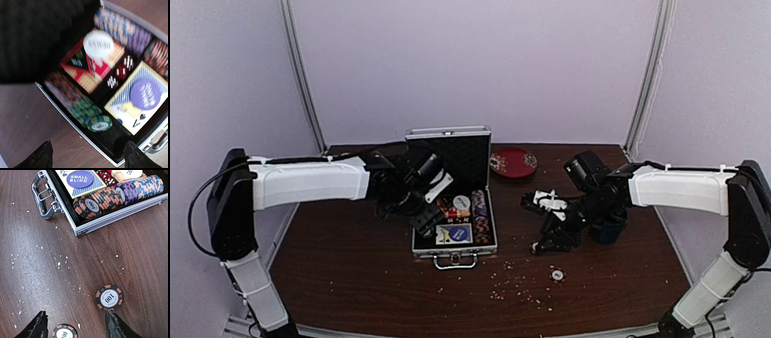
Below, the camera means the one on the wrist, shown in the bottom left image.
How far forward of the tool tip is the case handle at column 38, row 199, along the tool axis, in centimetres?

16 cm.

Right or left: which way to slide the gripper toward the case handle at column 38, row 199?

Left.

